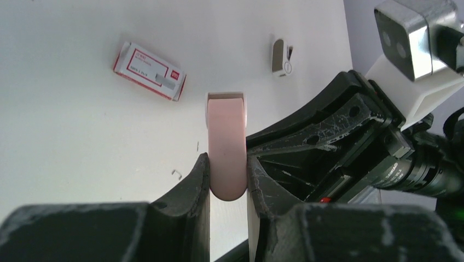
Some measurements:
length (the staples)	77 millimetres
the staples real width	39 millimetres
the staples z-depth	270 millimetres
